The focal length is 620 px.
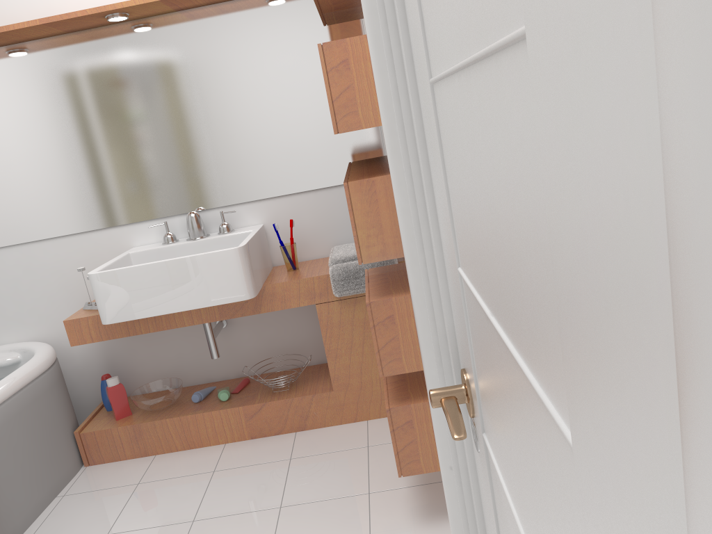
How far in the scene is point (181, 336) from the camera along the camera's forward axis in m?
3.11

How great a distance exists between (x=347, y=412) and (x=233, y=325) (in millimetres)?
739

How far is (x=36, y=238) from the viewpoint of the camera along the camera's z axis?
298 cm

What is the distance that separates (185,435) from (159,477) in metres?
0.23

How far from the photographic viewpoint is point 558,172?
26cm

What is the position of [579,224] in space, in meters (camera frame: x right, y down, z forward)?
(0.09, -0.02, 0.25)

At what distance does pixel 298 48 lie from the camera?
2773 millimetres

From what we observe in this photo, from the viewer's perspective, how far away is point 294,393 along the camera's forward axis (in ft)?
9.29

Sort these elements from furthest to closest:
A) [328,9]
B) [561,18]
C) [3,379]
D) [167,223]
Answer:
[167,223] > [3,379] > [328,9] > [561,18]

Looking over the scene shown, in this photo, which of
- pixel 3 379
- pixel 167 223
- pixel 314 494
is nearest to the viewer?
pixel 314 494

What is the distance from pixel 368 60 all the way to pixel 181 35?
144 centimetres

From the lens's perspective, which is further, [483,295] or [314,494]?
[314,494]

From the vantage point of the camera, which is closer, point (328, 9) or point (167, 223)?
point (328, 9)

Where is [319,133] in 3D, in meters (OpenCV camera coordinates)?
(-0.17, -0.62, 2.86)

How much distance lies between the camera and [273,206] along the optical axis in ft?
9.67

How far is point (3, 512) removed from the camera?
2.33m

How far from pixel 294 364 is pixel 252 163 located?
988mm

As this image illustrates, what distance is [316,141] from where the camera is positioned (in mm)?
2868

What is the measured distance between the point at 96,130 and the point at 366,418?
182cm

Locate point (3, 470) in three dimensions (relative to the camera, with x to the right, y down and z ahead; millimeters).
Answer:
(-1357, 782, 2371)

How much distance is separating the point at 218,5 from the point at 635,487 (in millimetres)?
2879

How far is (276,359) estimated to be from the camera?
3.13 meters

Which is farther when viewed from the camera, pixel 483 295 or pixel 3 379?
pixel 3 379
